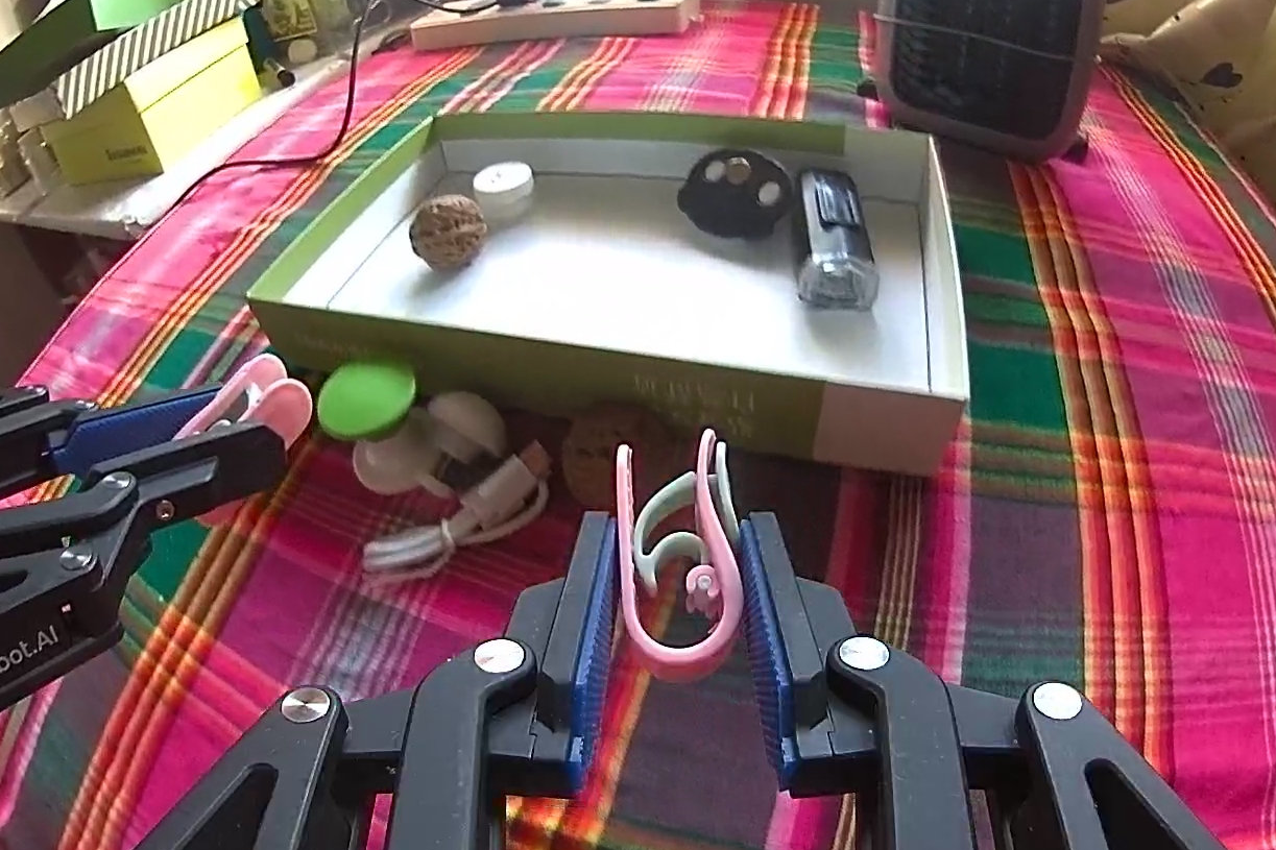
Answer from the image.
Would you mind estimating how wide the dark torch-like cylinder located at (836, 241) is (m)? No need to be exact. 0.02 metres or so.
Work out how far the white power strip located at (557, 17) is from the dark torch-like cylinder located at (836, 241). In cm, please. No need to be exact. About 37 centimetres.
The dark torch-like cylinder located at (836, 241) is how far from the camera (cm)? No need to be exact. 21 centimetres.
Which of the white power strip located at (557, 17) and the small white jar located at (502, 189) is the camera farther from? I think the white power strip.
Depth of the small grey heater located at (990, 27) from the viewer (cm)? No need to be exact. Somewhere near 25 centimetres.
